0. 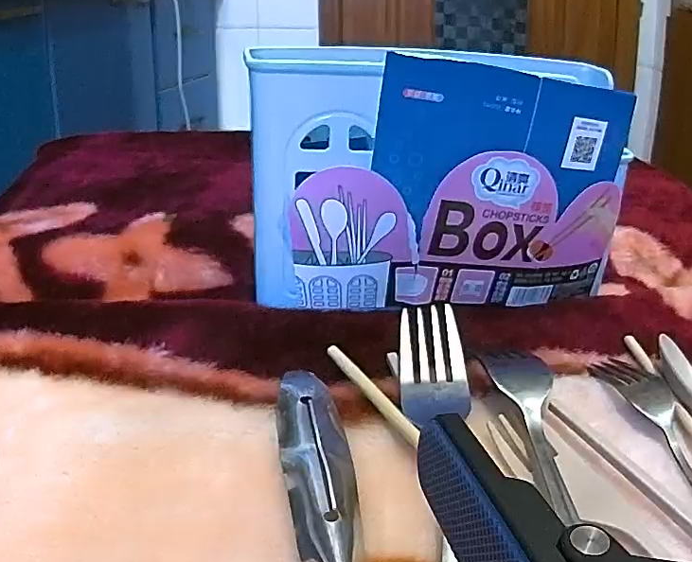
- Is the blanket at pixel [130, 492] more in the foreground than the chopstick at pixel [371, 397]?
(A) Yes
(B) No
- A
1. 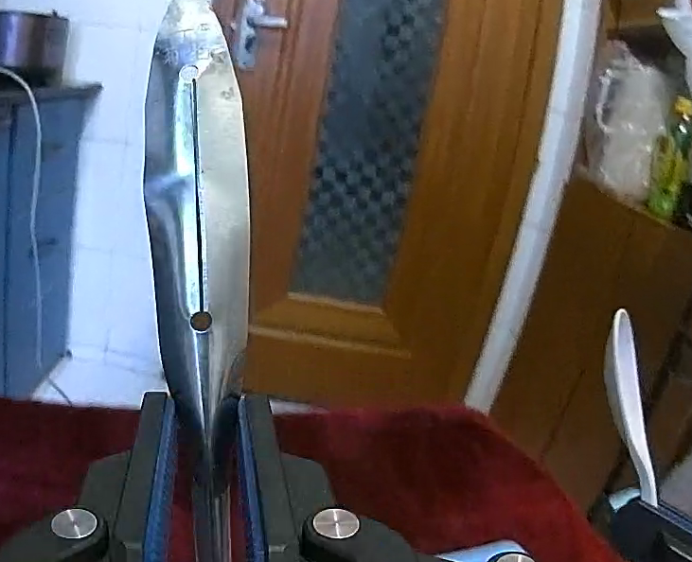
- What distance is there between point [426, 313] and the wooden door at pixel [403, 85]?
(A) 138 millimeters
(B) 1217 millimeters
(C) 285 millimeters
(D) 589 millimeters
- D
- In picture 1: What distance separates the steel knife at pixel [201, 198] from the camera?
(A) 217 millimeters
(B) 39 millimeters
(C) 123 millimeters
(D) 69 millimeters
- C
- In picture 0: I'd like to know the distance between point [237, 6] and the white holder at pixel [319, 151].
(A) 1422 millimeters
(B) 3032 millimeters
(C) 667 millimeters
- A
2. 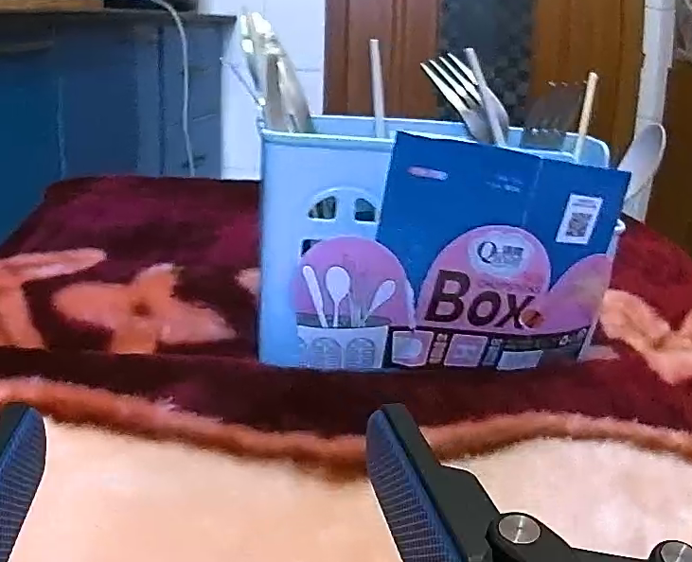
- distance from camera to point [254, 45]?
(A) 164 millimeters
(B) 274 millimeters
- B
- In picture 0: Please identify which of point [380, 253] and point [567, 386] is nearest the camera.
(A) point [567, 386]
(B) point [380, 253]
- A
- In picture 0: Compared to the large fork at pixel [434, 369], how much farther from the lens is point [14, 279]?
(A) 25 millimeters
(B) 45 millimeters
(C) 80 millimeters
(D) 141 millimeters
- C
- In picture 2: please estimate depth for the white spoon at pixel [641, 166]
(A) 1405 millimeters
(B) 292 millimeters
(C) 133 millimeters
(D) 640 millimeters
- B
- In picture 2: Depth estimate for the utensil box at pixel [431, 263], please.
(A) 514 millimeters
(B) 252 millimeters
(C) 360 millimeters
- B
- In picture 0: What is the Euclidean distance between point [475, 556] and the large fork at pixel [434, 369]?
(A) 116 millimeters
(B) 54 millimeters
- A
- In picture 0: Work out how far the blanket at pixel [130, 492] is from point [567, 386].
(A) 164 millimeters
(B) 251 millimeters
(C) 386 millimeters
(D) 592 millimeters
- A
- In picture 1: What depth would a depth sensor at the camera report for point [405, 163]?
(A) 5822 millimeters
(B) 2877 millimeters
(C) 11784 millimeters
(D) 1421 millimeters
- D
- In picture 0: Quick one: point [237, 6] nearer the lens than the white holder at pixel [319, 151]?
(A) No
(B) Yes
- A
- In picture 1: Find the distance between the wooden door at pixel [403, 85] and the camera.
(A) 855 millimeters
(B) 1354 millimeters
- B
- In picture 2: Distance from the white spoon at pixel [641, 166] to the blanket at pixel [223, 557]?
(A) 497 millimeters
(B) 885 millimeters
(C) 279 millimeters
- C
